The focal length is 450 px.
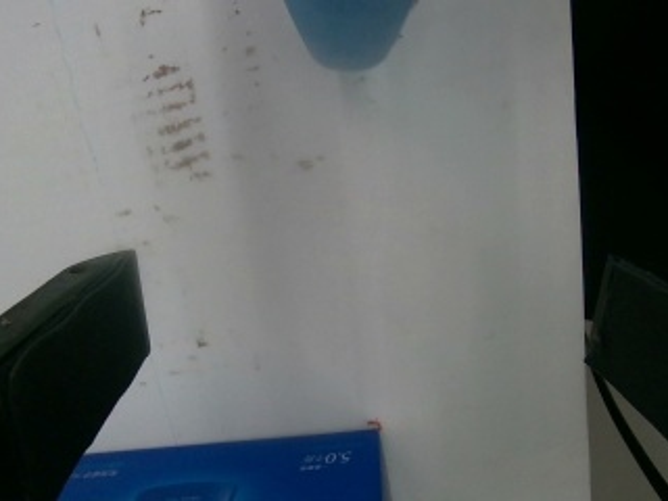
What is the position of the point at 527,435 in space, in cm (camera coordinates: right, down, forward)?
(13.4, 12.8, 31.6)

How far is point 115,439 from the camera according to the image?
0.34 m

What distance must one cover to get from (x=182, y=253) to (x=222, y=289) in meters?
0.04

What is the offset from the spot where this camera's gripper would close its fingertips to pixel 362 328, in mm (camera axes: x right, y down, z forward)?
(12, 46, 192)

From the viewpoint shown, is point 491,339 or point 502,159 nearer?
point 502,159

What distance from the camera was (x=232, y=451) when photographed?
0.32 meters

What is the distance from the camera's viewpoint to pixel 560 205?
27.9 cm

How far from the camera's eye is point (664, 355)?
0.07 metres

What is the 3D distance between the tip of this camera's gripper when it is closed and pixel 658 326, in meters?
0.06

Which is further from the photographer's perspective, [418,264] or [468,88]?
[418,264]

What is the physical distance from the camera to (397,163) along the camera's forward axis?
0.28 m

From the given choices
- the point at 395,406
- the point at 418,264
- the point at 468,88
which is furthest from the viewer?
the point at 395,406

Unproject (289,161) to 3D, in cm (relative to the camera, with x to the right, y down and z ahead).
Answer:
(-2.8, -5.5, 28.1)

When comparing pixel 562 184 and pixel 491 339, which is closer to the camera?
pixel 562 184

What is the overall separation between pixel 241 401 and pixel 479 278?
0.611 ft

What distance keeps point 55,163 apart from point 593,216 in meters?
0.41

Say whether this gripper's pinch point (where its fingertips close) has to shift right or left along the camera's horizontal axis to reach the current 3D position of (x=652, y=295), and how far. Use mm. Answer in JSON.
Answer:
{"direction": "right", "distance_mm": 46}

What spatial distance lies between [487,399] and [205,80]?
278 mm

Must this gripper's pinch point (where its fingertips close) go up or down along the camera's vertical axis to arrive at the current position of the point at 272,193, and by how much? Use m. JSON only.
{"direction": "up", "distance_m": 0.043}

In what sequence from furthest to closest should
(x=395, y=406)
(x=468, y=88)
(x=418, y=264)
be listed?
(x=395, y=406) → (x=418, y=264) → (x=468, y=88)

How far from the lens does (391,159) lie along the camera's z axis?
0.28 m

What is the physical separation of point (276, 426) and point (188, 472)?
6.6cm

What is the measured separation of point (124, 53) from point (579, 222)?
29.8cm

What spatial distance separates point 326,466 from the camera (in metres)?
0.29

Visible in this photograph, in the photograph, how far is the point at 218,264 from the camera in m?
0.30

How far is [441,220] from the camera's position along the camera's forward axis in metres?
0.28

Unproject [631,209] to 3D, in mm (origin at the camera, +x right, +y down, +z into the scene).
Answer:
(236, -32, 365)
